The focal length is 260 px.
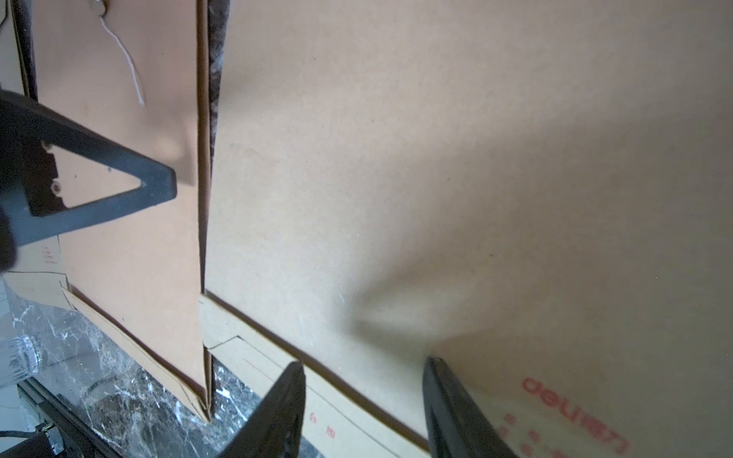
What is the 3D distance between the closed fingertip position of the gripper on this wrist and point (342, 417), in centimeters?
4.1

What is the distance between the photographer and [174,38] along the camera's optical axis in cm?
13.9

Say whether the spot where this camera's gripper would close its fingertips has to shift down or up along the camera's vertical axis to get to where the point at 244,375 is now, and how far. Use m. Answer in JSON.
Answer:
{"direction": "down", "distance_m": 0.030}

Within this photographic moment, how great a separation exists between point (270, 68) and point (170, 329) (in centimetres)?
17.7

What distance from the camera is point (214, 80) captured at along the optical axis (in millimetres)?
132

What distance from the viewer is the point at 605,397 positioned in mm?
73

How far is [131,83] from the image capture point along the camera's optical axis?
0.544 feet

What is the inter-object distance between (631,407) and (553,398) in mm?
18

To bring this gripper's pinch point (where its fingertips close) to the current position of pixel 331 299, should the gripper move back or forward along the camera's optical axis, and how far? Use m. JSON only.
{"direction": "forward", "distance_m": 0.018}

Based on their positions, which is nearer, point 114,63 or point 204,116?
point 204,116

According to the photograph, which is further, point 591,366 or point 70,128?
point 70,128

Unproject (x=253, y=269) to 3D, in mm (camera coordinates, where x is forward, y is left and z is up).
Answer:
(134, 58, -20)

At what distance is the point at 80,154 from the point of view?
0.394ft

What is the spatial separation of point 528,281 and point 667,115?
4.9cm

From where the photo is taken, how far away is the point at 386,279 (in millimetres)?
100

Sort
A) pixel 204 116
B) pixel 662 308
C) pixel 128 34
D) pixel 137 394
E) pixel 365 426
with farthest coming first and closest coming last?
pixel 137 394, pixel 128 34, pixel 204 116, pixel 365 426, pixel 662 308

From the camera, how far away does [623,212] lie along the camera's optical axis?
0.066 meters

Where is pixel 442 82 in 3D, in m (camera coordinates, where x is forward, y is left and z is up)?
(0.081, -0.024, 0.043)

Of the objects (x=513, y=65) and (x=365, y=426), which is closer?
(x=513, y=65)

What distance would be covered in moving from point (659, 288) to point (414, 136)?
76mm

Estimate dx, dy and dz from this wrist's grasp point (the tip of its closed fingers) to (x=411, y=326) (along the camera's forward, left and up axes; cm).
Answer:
(0.2, -1.7, 1.5)

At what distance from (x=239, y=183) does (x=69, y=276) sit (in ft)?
0.973

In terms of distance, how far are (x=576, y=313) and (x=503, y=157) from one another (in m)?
0.047

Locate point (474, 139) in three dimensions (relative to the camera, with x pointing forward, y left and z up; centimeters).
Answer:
(7.9, -3.4, 2.5)

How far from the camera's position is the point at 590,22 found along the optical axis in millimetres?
64

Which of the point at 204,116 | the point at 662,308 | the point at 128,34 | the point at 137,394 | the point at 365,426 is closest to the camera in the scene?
the point at 662,308

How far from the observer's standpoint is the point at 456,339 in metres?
0.090
